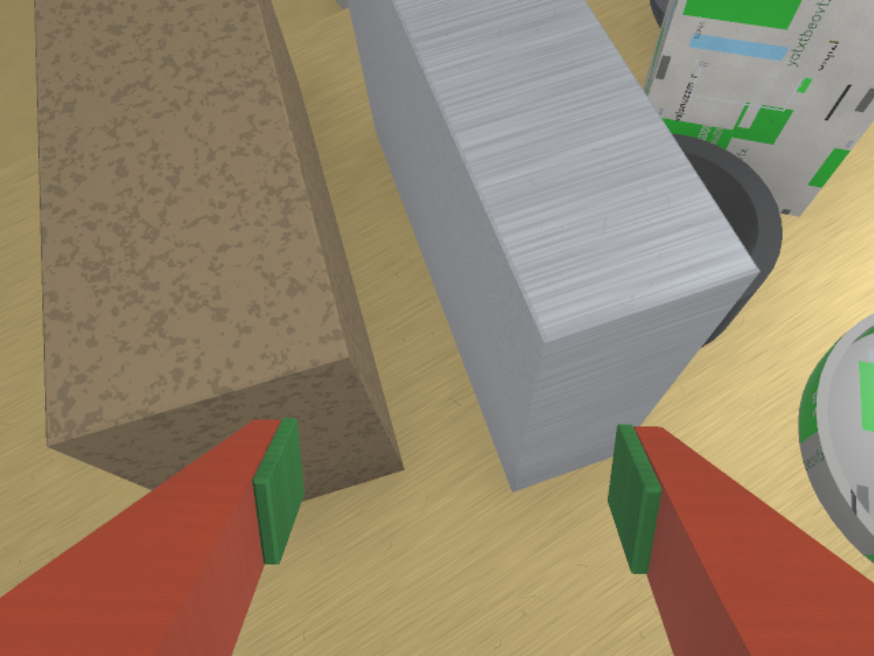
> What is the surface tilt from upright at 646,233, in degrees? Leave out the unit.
90
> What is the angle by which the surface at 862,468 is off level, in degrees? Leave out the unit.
0
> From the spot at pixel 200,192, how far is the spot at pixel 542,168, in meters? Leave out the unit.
0.106
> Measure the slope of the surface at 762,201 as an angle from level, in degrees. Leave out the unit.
0
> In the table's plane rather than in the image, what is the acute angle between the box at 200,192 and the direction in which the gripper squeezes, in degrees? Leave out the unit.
72
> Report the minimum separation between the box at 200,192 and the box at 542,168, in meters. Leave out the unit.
0.036
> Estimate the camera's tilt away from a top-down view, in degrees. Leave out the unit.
25
